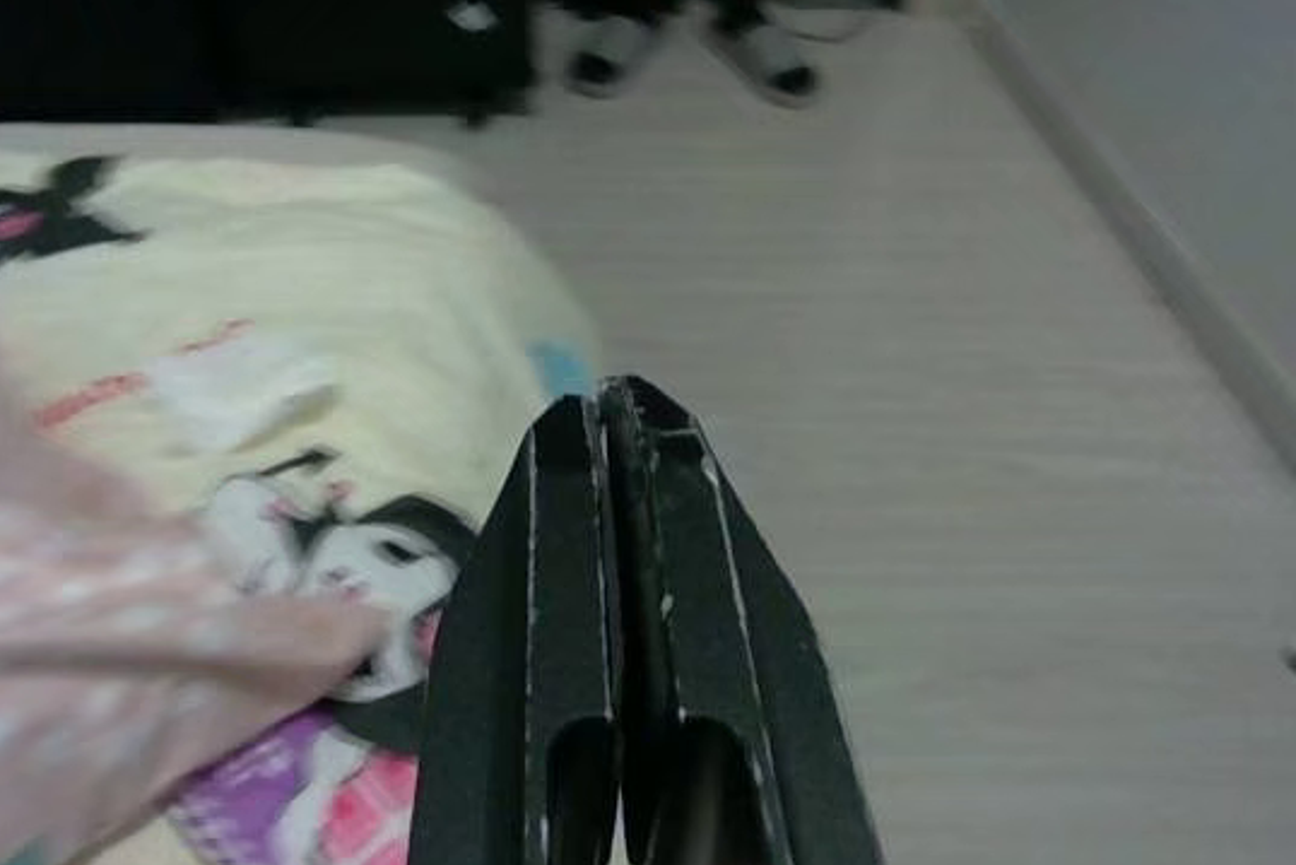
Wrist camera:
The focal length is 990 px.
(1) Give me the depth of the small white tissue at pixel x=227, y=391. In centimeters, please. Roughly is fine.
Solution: 55cm
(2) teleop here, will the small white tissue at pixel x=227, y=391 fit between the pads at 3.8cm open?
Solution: No
